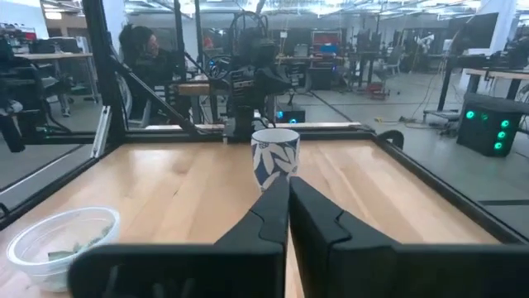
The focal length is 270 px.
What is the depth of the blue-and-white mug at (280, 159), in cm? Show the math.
Physical size ≈ 7.6 cm
Opposite edges: (253, 159), (297, 159)
Size in pixels = 297 - 253 = 44 px
Distance from the camera = focal length × physical size / size in pixels = 270 × 7.6 / 44 = 46.6 cm
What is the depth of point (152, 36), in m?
2.514
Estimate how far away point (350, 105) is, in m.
5.026
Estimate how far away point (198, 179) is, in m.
0.548
